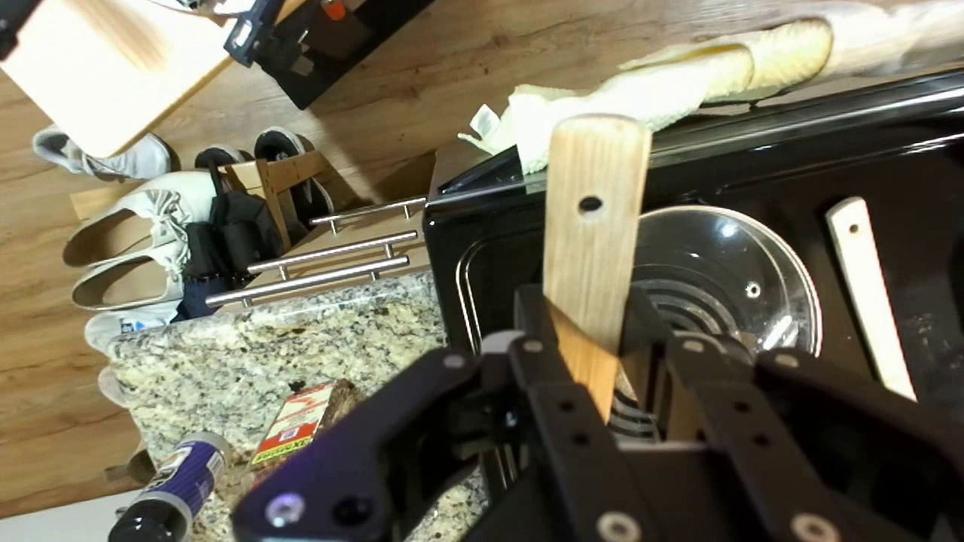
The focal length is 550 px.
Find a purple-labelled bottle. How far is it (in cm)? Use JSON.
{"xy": [187, 474], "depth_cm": 42.9}
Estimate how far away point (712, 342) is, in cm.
13.1
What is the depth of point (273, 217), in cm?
81.9
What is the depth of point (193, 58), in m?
0.450
